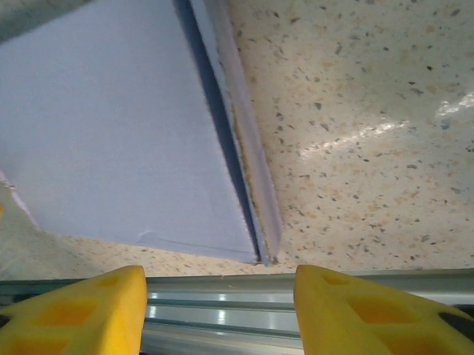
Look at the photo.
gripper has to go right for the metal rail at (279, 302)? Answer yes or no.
Yes.
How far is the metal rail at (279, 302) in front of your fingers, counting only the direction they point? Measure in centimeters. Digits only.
8.4
